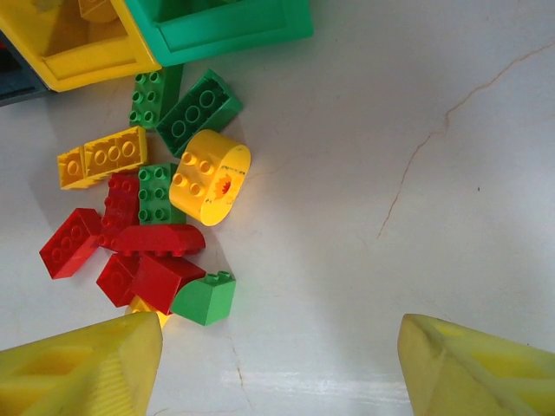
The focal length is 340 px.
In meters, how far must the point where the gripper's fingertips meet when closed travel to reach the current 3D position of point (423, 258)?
0.146

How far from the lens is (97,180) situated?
0.994 ft

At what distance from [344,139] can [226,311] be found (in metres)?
0.151

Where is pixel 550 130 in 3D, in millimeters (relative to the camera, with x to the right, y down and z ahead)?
(152, -43, 187)

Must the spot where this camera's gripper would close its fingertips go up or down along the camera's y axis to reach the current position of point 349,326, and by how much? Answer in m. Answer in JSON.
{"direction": "down", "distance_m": 0.044}

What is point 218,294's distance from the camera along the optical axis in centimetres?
23.8

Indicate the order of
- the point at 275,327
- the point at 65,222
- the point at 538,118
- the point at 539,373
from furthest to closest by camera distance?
the point at 65,222
the point at 275,327
the point at 538,118
the point at 539,373

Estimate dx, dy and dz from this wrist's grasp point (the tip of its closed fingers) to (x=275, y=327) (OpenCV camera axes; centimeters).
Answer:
(-0.2, 5.2, 15.0)

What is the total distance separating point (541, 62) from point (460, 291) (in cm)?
13.8

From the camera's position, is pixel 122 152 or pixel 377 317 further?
pixel 122 152

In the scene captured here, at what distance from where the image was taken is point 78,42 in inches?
12.43

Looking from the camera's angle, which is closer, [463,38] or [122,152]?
[463,38]

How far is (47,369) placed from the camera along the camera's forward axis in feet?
0.231

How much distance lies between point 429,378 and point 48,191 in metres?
0.385

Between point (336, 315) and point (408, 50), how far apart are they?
17.9 cm

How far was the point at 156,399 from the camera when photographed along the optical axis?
28.1 centimetres

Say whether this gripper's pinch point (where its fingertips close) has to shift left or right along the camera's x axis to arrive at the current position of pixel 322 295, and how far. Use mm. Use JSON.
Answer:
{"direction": "right", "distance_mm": 30}

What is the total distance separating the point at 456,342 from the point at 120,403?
7.3 centimetres

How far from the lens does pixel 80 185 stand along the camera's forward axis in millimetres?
308

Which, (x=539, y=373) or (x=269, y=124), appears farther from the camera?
(x=269, y=124)

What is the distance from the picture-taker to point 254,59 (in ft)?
0.857

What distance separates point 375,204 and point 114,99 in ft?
0.836

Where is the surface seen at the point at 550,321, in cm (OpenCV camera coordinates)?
(14.9, 6.2, 18.3)

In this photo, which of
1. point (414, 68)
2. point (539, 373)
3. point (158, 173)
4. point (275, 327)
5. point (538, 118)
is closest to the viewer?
point (539, 373)

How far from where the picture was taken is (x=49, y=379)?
6.0 centimetres

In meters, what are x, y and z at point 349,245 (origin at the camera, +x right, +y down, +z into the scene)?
(0.049, 0.025, 0.227)

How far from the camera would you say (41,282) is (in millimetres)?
344
